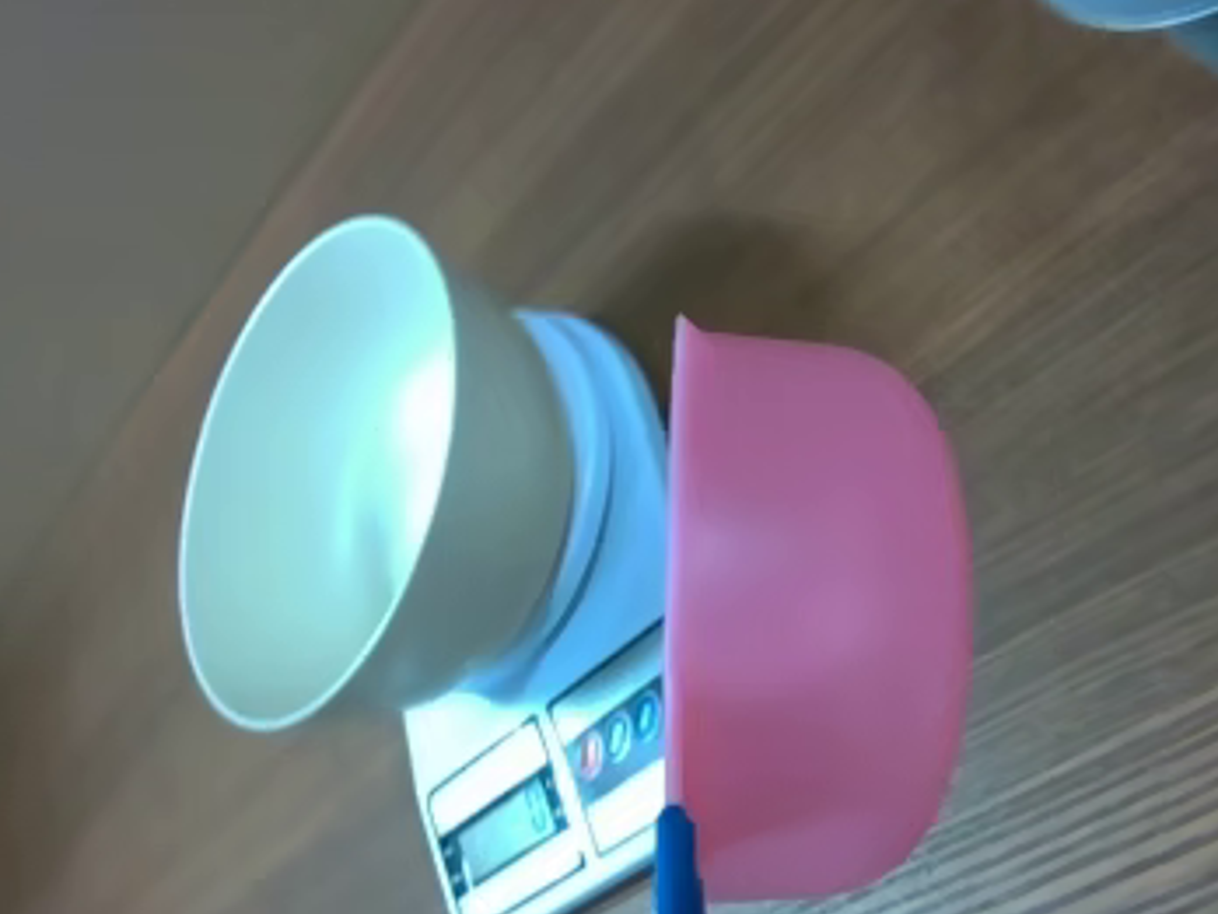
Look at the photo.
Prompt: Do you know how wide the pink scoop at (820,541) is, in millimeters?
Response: Approximately 34 millimeters

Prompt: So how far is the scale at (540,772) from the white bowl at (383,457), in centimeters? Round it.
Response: Approximately 14 centimeters

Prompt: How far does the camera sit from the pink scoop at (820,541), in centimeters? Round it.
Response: Approximately 12 centimeters

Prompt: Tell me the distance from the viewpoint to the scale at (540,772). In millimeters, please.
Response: Approximately 383 millimeters

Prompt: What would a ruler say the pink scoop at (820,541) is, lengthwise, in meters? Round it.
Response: Approximately 0.07 meters

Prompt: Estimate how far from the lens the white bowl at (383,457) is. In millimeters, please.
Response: Approximately 428 millimeters

